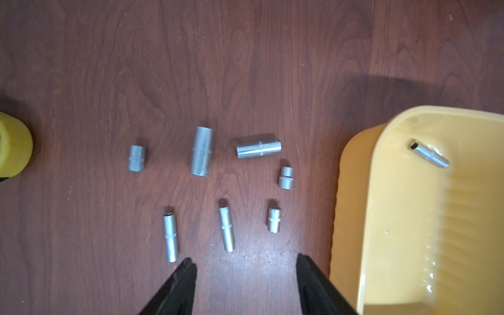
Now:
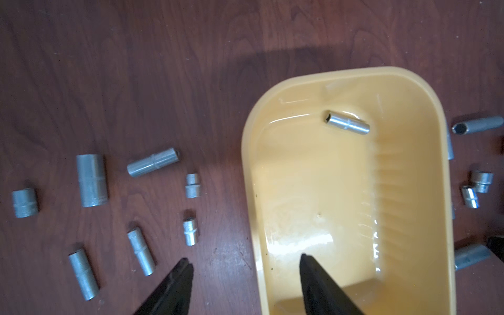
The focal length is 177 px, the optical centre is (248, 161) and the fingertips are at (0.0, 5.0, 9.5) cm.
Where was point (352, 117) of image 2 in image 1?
[434, 150]
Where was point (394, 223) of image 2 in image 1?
[455, 254]
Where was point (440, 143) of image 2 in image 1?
out of view
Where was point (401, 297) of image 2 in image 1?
out of view
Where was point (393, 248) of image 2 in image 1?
[450, 277]
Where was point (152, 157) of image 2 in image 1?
[259, 143]
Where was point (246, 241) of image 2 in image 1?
[317, 240]
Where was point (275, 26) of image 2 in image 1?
[382, 55]
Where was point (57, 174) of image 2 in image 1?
[166, 139]
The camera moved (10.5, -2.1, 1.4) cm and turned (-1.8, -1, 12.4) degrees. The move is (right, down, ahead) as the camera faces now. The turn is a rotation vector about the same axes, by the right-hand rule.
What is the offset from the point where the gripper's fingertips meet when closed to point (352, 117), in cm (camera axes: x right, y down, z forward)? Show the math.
In image 1: (434, 150)
Lens distortion: small
Without the rotation = (434, 150) rotated by (1.8, 1, -12.4) degrees = (434, 103)
Disparity in x = 434 - 352 = 82 px
Pixels from centre = 434 - 248 = 186 px
Depth = (focal length × move right - pixels from centre × move ahead) / disparity = (177 × 10.5 - 186 × 1.4) / 82 = (1858.5 - 260.4) / 82 = 1598.1 / 82 = 19.5 cm
Right of the camera ≈ 11.5 cm
Down from the camera ≈ -4.6 cm
From the fingertips = (right, down, depth) - fingertips = (11.5, -4.6, 19.5) - (0.0, 5.0, 9.5) = (11.5, -9.6, 10.0) cm
Would the fingertips close on that exact spot? no
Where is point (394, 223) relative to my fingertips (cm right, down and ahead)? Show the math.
In image 1: (455, 254)
Lens distortion: small
Without the rotation = (455, 254) rotated by (1.8, 1, -12.4) degrees = (475, 202)
Disparity in x = 475 - 394 = 81 px
Pixels from centre = 475 - 248 = 227 px
Depth = (focal length × move right - pixels from centre × move ahead) / disparity = (177 × 10.5 - 227 × 1.4) / 81 = (1858.5 - 317.8) / 81 = 1540.7 / 81 = 19.0 cm
Right of the camera ≈ 15.7 cm
Down from the camera ≈ 6.3 cm
From the fingertips = (right, down, depth) - fingertips = (15.7, 6.3, 19.0) - (0.0, 5.0, 9.5) = (15.7, 1.3, 9.5) cm
Would the fingertips close on that exact spot? no
